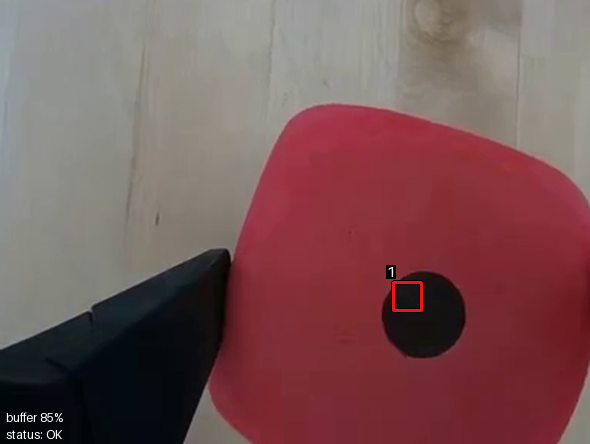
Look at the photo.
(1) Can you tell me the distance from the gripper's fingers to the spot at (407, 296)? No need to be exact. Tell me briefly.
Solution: Close to 1 cm.
